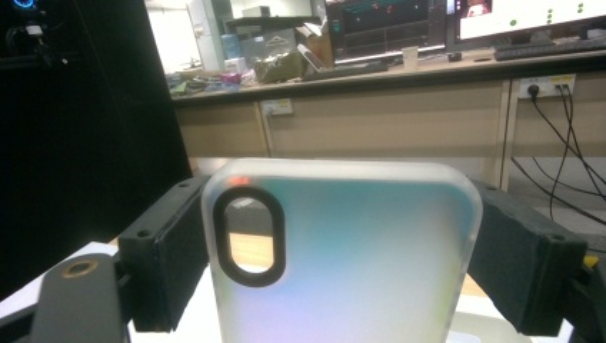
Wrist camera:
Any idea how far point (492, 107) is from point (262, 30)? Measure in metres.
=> 1.56
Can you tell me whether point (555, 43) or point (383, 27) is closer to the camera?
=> point (555, 43)
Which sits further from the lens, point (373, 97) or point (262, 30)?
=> point (262, 30)
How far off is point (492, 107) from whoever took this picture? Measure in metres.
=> 1.36
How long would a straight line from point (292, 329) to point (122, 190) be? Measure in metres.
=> 1.63
